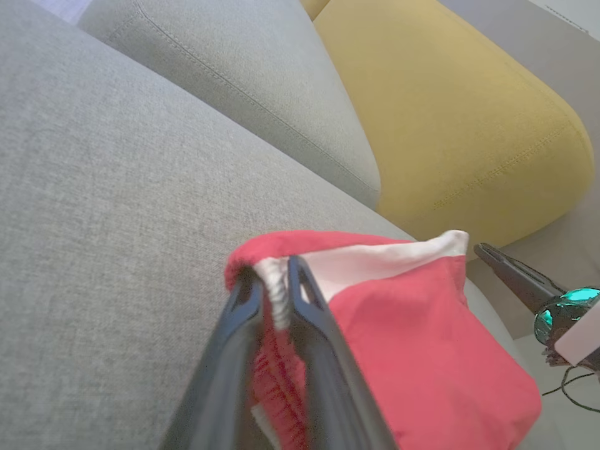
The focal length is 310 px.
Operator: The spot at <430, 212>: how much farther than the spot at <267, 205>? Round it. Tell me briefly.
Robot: Something like 44 centimetres.
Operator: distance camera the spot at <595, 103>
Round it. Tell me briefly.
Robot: Estimated at 76 centimetres.
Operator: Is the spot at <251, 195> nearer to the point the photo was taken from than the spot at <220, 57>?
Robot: yes
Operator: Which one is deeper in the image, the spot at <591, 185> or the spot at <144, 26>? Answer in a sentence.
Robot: That would be the spot at <591, 185>.
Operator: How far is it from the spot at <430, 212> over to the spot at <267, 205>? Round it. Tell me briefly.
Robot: Roughly 53 centimetres.
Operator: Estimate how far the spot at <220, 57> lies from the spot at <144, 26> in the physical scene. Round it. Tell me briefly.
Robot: Close to 9 centimetres.
